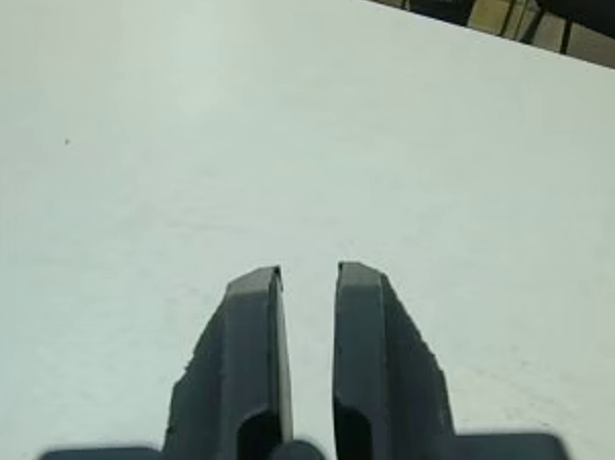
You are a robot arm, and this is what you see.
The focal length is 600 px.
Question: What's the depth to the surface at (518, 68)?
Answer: 20.4 inches

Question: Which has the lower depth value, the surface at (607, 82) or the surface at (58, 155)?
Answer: The surface at (58, 155)

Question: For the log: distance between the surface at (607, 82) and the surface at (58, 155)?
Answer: 17.2 inches

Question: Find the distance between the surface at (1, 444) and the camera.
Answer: 7.2 inches

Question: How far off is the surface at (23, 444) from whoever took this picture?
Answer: 7.2 inches

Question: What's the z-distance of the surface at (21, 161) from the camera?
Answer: 12.3 inches

